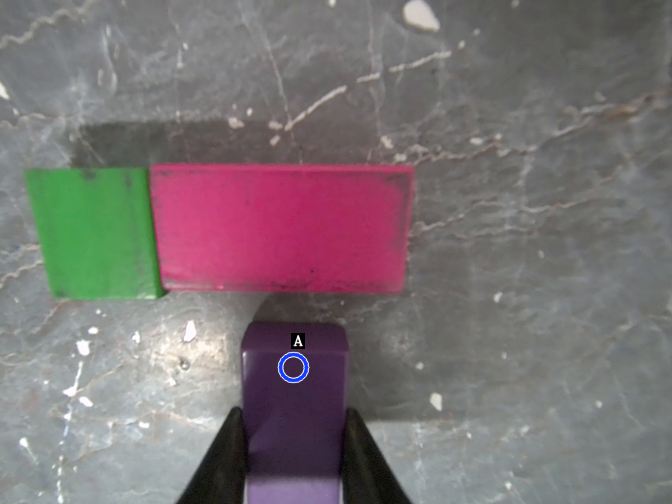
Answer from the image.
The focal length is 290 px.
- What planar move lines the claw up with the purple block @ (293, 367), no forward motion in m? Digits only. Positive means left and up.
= [0.002, 0.028]
